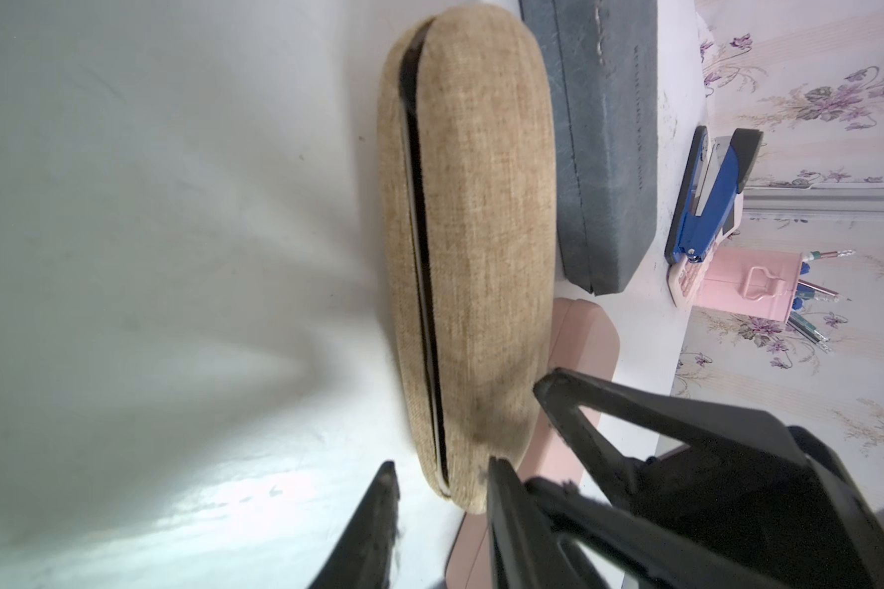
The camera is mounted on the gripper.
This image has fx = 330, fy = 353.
**Sideways adjustment for the tan woven case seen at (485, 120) in centimeters?**
Right by 0.8 centimeters

**In the camera's picture, would you move the gripper up or down to point at the tan woven case?**
Up

**How much more must the gripper move forward for its fingers to be level with the tan woven case in centimeters?**
2.3 centimeters

